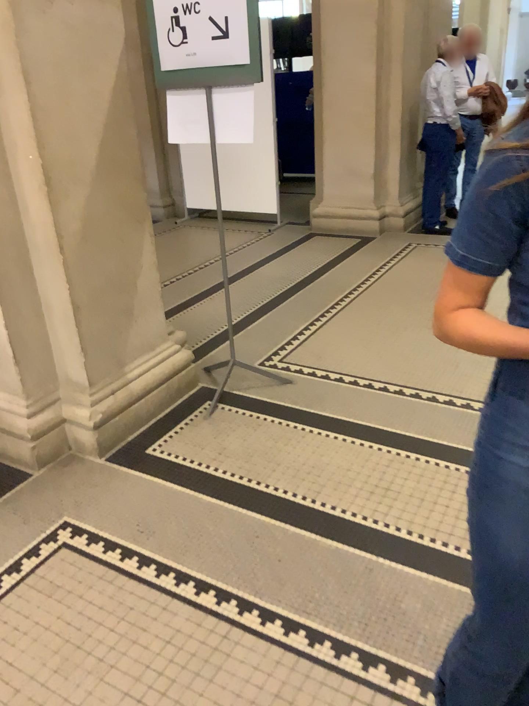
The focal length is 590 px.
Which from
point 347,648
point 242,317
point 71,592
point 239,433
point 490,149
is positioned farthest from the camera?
point 242,317

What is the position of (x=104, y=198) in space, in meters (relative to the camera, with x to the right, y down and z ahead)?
(-0.66, -0.63, 2.43)

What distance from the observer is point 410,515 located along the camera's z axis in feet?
6.88

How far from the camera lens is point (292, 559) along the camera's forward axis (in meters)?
1.95

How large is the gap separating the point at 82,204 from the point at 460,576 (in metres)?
1.90

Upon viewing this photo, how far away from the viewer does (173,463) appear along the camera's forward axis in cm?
249

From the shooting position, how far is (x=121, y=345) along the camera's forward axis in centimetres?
267

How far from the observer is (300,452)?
251 centimetres

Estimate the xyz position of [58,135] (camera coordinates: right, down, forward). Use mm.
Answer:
(-767, -796, 2176)

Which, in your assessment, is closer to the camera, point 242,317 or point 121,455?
point 121,455

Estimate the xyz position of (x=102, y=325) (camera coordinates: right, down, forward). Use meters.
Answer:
(-0.70, -0.11, 2.53)

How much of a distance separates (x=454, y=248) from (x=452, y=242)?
18mm

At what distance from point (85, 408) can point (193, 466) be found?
52cm

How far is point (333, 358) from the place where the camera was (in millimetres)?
3287

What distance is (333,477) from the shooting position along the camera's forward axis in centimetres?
234

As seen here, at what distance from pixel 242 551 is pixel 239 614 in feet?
0.86

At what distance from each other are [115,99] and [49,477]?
1570 millimetres

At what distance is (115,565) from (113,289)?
1163 millimetres

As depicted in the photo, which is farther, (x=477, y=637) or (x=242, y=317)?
(x=242, y=317)

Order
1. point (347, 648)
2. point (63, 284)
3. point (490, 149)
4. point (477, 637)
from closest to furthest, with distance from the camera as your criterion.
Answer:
point (490, 149) < point (477, 637) < point (347, 648) < point (63, 284)

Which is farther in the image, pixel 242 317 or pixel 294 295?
pixel 294 295

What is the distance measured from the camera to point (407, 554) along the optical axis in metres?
1.93

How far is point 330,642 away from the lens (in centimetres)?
164
